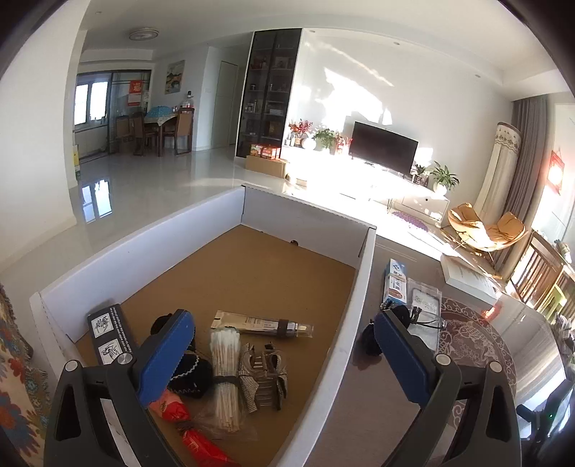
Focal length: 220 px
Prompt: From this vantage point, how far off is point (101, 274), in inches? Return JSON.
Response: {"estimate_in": 9.2}

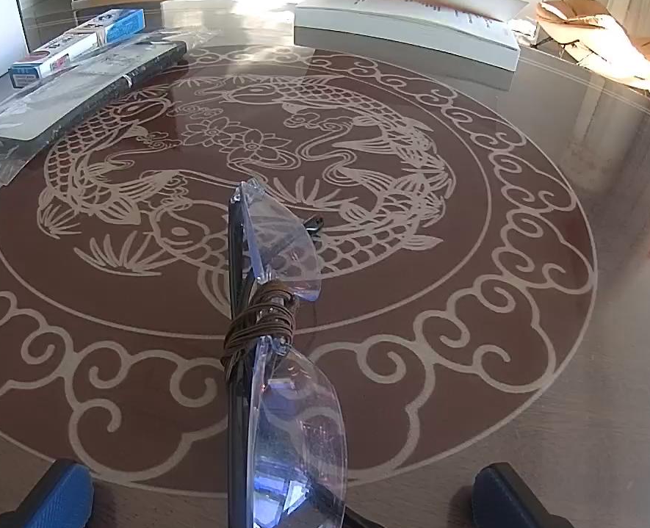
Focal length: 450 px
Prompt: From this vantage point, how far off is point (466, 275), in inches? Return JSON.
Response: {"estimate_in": 6.3}

